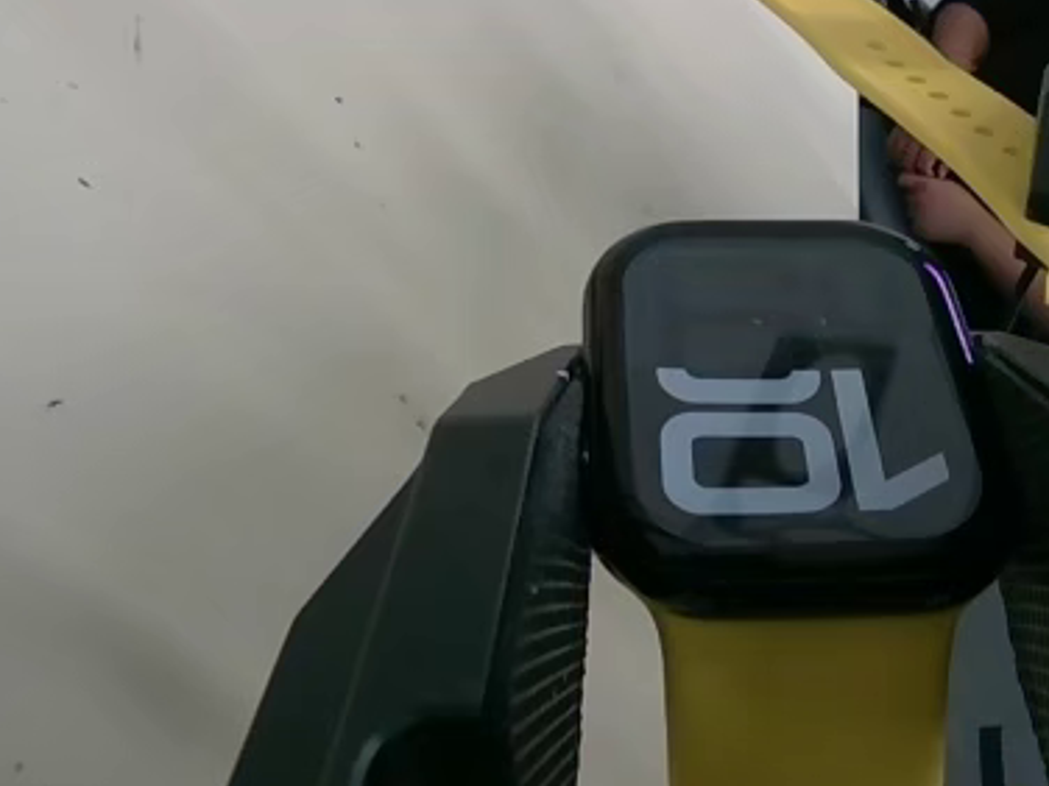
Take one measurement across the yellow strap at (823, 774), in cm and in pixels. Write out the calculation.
Real size ≈ 2.2 cm
Edge pixels: (672, 773), (942, 776)
Size in the image = √((942 − 672)² + (776 − 773)²) = 270 px
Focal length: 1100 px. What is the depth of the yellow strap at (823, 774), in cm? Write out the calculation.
Depth = focal length × real size ÷ size in the image = 1100 × 2.2 ÷ 270 = 9.0 cm
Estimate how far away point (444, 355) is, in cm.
18.3
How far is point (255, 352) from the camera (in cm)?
14.9
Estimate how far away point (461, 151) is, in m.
0.211
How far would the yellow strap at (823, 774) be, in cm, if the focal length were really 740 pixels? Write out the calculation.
Depth = focal length × real size ÷ size in the image = 740 × 2.2 ÷ 270 = 6.0 cm
